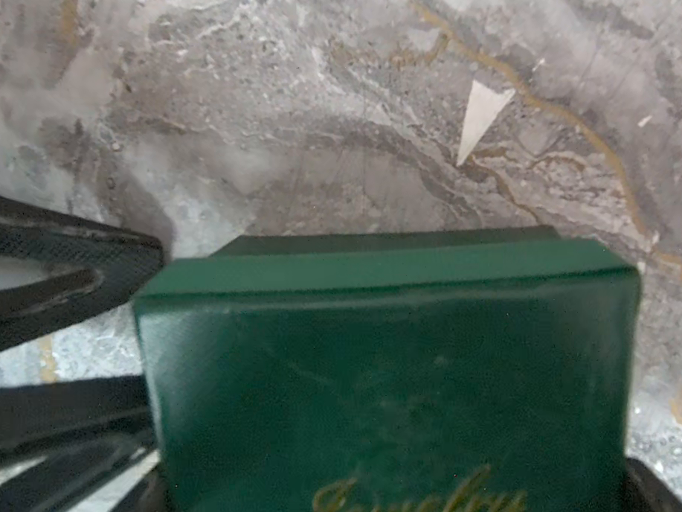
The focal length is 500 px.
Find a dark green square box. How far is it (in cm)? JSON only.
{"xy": [389, 388], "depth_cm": 8.4}
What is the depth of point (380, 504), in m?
0.089
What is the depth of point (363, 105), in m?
0.122
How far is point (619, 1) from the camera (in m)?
0.112
